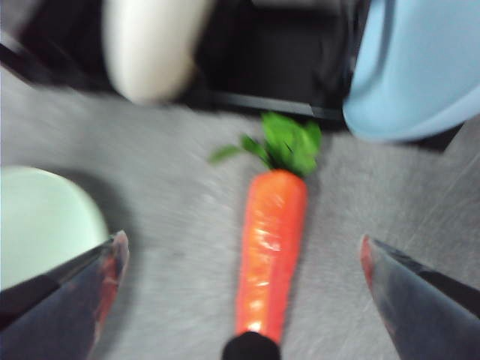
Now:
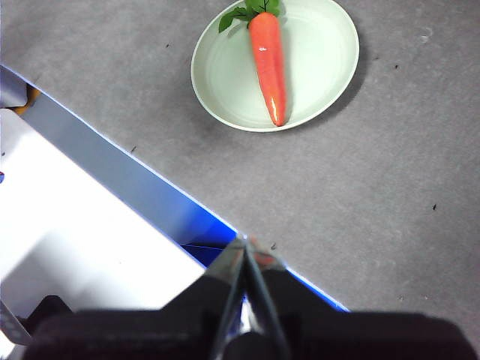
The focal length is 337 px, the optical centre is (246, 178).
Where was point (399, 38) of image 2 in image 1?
[178, 208]
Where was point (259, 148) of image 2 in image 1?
out of view
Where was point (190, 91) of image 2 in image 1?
out of view
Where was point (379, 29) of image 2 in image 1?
[152, 198]
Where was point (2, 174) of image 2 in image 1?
out of view
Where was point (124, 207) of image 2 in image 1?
out of view
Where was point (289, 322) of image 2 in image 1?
on the gripper
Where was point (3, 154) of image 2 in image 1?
out of view
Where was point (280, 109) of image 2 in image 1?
out of view
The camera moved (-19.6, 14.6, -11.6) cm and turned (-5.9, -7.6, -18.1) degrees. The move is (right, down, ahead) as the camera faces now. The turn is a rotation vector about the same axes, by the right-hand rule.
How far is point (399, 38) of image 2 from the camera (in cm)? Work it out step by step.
Same point in image 1: (178, 208)
Lens distortion: small
Corrected for the turn = (178, 208) rotated by (5.9, 7.6, 18.1) degrees = (223, 158)
Parallax in x = 223 - 399 = -176 px
Pixels from centre = 223 - 246 = -23 px
Depth = (focal length * move right - pixels from centre * move ahead) / parallax = (337 * (-19.6) - (-23) * (-11.6)) / (-176) = (-6605.2 - 266.8) / (-176) = -6872 / (-176) = 39.0 cm
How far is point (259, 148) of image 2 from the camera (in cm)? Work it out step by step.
Same point in image 1: out of view, so can't triangulate
Depth by eye: about 39.2 cm
